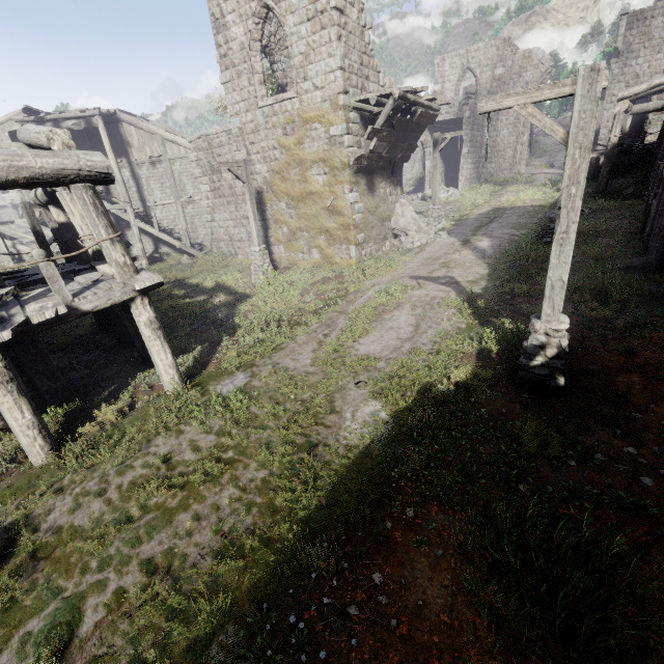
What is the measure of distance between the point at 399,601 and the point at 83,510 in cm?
445

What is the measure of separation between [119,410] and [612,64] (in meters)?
37.1

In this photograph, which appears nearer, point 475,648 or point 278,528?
point 475,648

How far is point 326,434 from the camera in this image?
5504mm

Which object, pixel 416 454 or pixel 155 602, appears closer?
pixel 155 602

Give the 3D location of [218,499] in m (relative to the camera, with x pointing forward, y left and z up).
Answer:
(4.61, 1.58, -2.33)

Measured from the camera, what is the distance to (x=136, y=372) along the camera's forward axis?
907 centimetres

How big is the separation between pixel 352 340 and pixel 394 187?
12037 mm

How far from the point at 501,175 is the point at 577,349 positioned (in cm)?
3006

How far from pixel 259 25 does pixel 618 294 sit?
51.2 ft

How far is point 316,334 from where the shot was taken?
9000mm

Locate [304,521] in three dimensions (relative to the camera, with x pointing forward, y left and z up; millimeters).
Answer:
(4227, 350, -2410)

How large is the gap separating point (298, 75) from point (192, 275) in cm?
1220

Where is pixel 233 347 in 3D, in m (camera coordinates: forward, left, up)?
(9.74, 2.88, -0.44)

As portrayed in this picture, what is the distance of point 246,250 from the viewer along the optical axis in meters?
19.8

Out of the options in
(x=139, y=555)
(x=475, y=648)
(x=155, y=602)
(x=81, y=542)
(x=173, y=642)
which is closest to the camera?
(x=475, y=648)

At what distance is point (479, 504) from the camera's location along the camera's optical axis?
4.06m

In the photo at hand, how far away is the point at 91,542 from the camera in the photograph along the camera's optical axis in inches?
168

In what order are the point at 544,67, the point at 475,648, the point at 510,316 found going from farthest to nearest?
the point at 544,67 → the point at 510,316 → the point at 475,648

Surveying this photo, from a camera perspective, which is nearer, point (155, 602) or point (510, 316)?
point (155, 602)

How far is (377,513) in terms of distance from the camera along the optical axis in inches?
168

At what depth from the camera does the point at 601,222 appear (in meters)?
14.0

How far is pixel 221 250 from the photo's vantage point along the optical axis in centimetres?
2050
